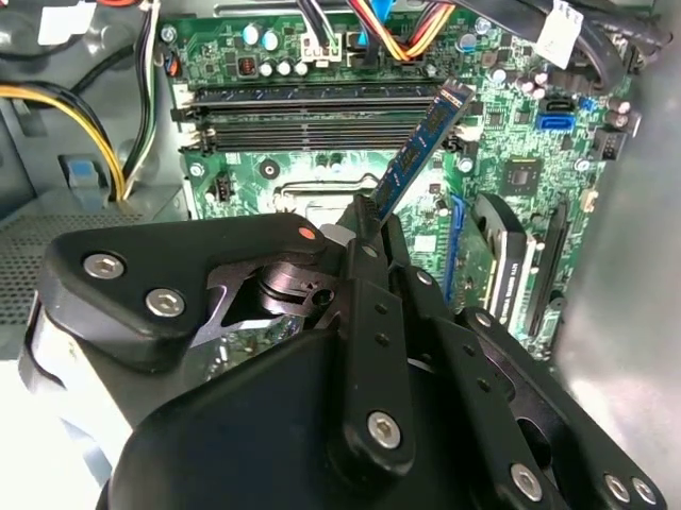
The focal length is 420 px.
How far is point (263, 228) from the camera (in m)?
0.109
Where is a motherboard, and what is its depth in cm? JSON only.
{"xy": [294, 126], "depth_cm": 23.0}
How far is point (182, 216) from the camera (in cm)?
26.6
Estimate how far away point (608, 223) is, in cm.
24.5
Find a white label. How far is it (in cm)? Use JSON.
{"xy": [561, 29], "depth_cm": 14.4}
